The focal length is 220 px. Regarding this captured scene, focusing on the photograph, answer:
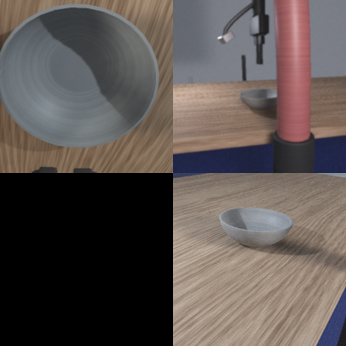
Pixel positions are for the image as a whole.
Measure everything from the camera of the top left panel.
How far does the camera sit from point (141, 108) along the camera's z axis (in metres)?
0.234

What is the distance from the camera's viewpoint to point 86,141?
0.253 m

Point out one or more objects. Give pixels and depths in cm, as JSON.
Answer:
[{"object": "bowl", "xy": [77, 75], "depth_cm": 25.9}]

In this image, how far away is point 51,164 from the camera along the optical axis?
34.4cm

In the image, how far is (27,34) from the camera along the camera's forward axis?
0.208 meters

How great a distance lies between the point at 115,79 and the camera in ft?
0.846

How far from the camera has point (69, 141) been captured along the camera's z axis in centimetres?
25.3

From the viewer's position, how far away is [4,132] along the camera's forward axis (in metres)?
0.309

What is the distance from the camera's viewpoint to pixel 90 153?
1.084ft
